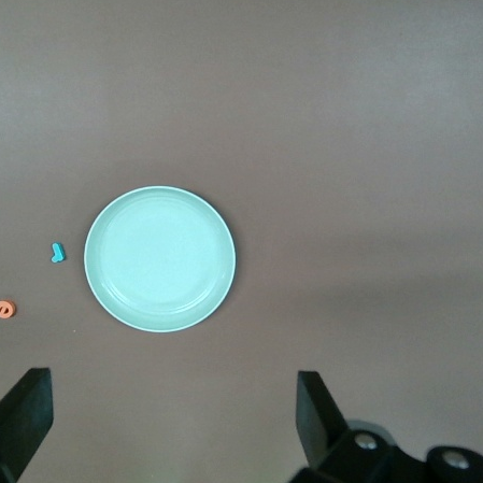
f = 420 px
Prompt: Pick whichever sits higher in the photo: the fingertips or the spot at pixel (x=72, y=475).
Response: The fingertips

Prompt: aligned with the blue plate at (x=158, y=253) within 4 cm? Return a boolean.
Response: False

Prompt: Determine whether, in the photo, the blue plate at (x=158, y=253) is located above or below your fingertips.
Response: Above

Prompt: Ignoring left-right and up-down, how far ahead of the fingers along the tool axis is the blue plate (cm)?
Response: Around 40.5 cm

